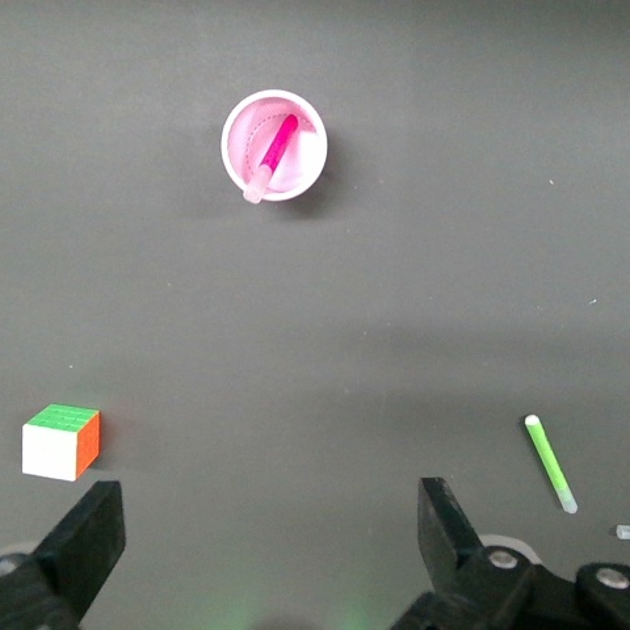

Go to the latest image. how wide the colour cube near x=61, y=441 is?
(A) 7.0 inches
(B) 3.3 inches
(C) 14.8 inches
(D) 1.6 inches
B
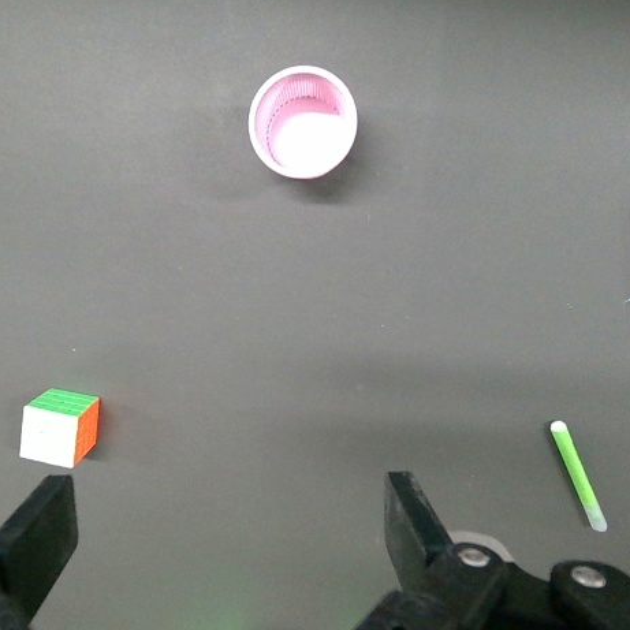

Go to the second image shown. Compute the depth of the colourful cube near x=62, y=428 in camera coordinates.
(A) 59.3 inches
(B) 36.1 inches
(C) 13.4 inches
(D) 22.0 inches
D
